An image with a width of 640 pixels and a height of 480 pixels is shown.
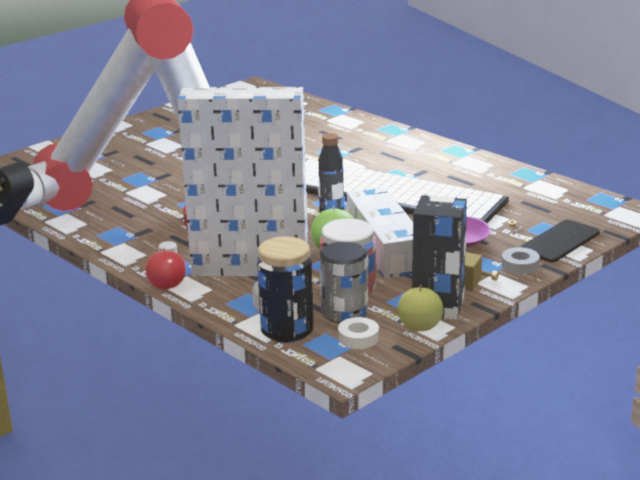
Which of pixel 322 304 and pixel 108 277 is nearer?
pixel 322 304

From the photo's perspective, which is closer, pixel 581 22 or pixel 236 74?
pixel 581 22

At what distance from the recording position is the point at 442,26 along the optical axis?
21.623 ft

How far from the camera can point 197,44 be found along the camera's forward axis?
638.8cm

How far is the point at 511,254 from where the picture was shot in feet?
6.543

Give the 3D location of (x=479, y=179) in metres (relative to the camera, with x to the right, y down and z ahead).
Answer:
(0.314, -0.119, 2.330)

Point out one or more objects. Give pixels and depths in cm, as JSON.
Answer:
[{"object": "jar", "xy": [285, 289], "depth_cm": 174.1}, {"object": "phone", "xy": [561, 240], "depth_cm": 206.0}]

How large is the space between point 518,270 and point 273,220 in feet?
1.364

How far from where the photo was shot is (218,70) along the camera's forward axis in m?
5.972

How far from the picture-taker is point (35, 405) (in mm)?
3296

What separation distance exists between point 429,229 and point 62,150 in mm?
729

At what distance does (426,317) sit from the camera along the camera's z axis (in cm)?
177.3

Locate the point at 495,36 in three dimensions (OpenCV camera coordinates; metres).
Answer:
(0.924, -1.071, 6.221)

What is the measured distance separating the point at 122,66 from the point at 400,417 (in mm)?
1532

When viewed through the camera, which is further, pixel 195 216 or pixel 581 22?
pixel 581 22

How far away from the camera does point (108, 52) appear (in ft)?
20.650

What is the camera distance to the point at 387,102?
5482mm

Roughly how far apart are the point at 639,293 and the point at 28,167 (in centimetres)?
229.4
